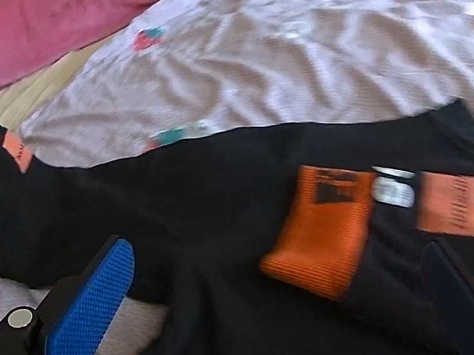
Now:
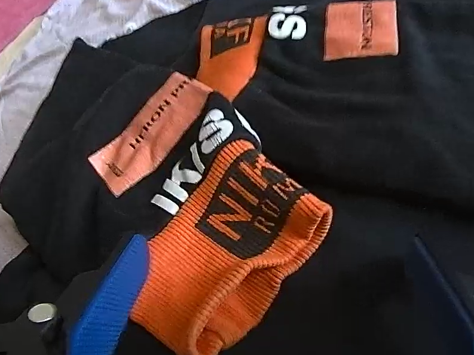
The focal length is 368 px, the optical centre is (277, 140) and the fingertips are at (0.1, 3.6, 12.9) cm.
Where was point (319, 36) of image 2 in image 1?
[417, 204]
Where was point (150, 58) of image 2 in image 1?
[237, 174]
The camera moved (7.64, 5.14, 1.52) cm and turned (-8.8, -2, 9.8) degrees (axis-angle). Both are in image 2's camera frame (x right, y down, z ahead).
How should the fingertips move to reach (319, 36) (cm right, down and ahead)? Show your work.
In image 1: (417, 204)
Lens distortion: too large to triangulate
Depth: about 20.1 cm
Right of the camera: about 2.4 cm
Down from the camera: about -5.9 cm
From the fingertips = (right, down, depth) - fingertips = (2.4, -5.9, 20.1) - (0.1, 3.6, 12.9) = (2.3, -9.5, 7.2) cm
Would closing now pinch that exact spot? no
